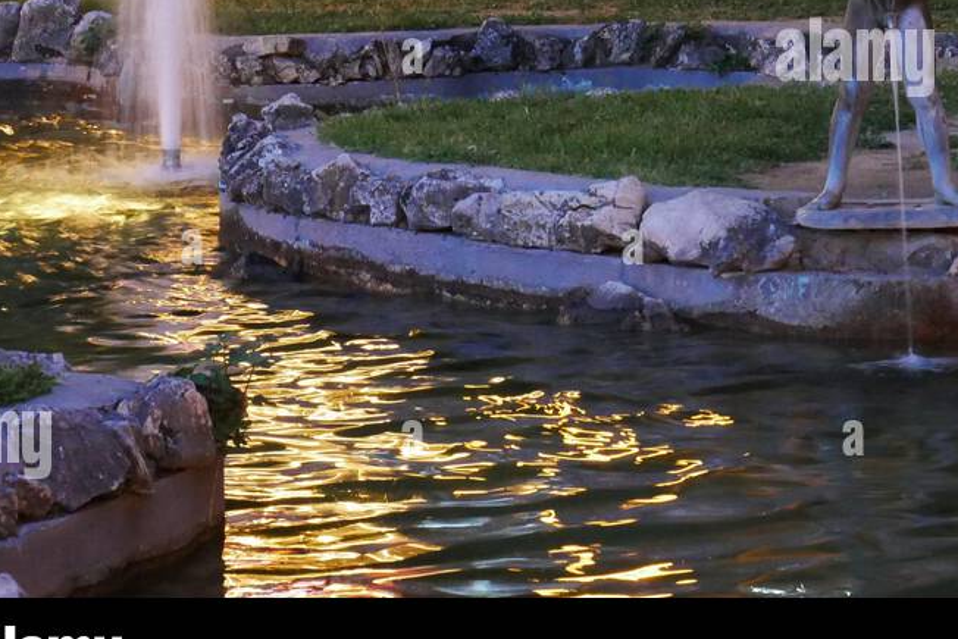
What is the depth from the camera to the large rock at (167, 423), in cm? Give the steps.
Opposite edges: (146, 381), (200, 467)
Real size across the line of sight ≈ 24.9 cm
Size in the image = √((200 − 146)² + (467 − 381)²) = 102 px
Focal length ≈ 2510 px
Distance = focal length × real size ÷ size in the image = 2510 × 24.9 ÷ 102 = 612.7 cm
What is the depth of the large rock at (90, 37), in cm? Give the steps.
Opposite edges: (107, 11), (74, 63)
Real size across the line of sight ≈ 34.5 cm
Size in the image = √((107 − 74)² + (63 − 11)²) = 62 px
Distance = focal length × real size ÷ size in the image = 2510 × 34.5 ÷ 62 = 1396.7 cm
